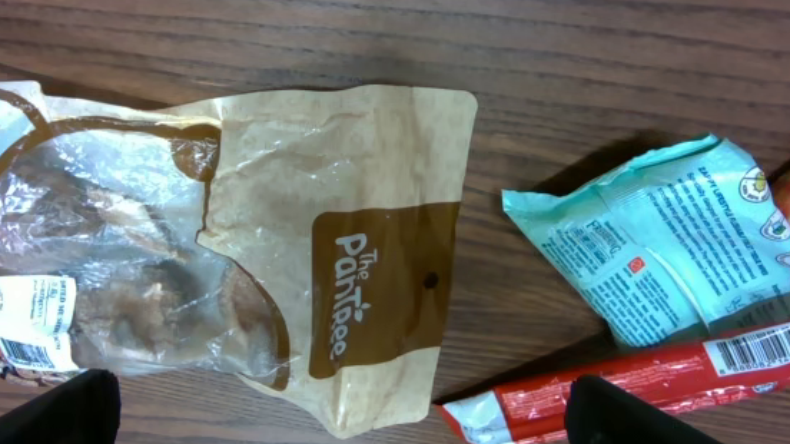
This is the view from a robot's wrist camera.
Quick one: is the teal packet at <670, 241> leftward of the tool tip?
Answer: Nope
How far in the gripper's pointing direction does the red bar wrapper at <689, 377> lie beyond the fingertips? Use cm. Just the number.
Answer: 6.6
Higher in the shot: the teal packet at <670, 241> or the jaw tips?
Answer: The teal packet at <670, 241>
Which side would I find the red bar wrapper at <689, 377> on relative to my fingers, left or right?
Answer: right
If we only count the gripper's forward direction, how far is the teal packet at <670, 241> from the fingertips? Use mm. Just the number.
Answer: 74
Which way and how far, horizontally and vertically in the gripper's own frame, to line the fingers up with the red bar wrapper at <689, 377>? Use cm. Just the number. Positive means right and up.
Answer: (13.1, -5.5)
